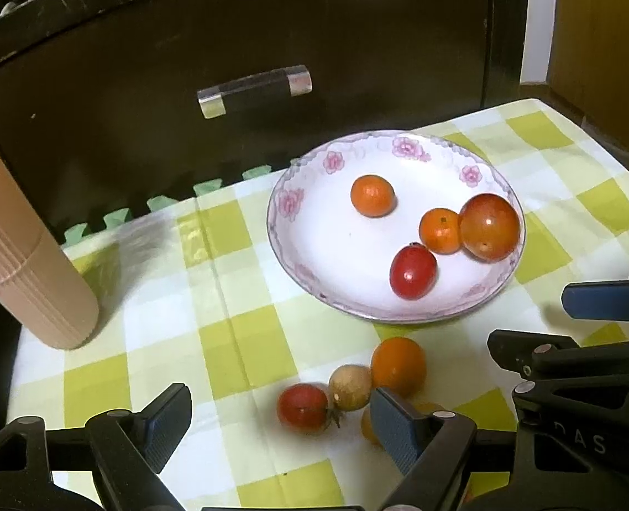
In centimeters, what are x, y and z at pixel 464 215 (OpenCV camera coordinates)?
(9.4, -2.7, 24.8)

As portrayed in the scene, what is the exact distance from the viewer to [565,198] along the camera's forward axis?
1.021 ft

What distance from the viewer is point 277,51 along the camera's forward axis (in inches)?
11.78

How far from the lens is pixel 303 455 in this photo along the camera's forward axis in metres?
0.210

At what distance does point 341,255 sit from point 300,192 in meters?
0.061

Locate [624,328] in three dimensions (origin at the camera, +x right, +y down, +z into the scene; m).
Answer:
(0.223, 0.045, 0.231)

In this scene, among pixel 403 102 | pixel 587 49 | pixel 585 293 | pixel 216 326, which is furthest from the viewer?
pixel 587 49

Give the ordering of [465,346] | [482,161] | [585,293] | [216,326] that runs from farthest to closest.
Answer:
1. [482,161]
2. [216,326]
3. [465,346]
4. [585,293]

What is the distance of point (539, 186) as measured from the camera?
1.055ft

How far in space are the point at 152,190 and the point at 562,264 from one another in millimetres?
349

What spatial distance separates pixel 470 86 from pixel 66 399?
17.27 inches

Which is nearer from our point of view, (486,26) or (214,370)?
(214,370)

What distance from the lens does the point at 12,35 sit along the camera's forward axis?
0.696ft

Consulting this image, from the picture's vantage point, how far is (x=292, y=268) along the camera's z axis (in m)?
0.257

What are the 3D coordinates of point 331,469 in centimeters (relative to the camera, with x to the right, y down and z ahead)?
(1.1, 11.5, 20.3)

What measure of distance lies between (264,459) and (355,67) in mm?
304

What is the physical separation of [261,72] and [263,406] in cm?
25.0

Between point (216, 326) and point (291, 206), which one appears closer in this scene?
point (216, 326)

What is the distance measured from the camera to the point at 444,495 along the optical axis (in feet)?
0.209

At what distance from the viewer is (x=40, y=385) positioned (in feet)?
0.804

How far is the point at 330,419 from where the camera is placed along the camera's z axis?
0.215m

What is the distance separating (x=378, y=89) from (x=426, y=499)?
345mm

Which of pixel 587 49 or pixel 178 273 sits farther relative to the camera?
pixel 587 49
